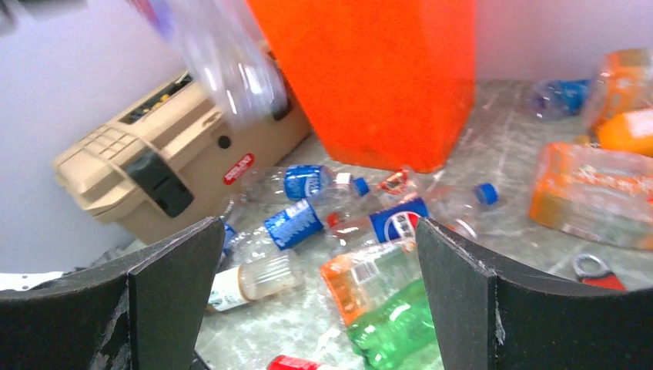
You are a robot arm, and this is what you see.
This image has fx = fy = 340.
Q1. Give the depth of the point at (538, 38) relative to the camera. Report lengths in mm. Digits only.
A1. 579

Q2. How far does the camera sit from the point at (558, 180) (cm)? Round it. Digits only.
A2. 39

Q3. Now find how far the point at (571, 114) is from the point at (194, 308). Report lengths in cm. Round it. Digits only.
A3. 61

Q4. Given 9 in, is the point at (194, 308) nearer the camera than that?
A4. yes

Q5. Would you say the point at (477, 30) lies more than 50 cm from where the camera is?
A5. yes

